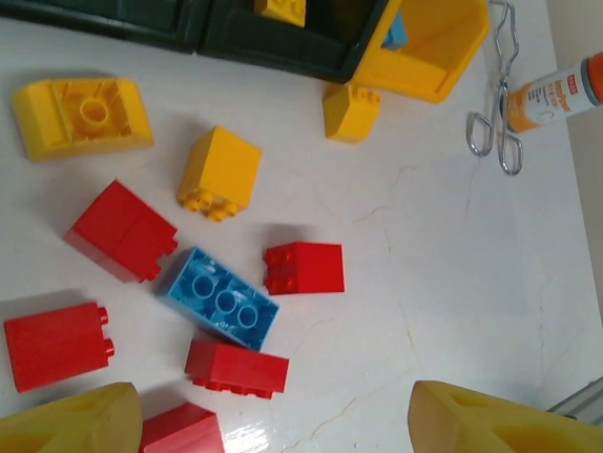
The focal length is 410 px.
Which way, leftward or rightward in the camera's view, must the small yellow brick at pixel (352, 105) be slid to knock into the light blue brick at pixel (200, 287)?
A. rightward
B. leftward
B
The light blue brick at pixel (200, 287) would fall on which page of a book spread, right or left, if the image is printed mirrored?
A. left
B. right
B
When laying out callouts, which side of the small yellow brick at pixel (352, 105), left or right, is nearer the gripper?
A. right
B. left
B
